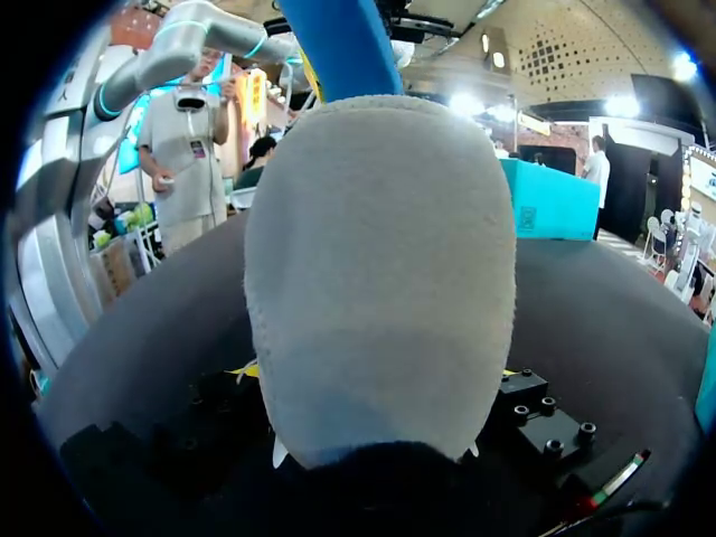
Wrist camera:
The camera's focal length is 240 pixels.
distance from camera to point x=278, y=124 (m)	4.19
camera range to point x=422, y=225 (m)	0.04
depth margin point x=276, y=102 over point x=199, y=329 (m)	3.97
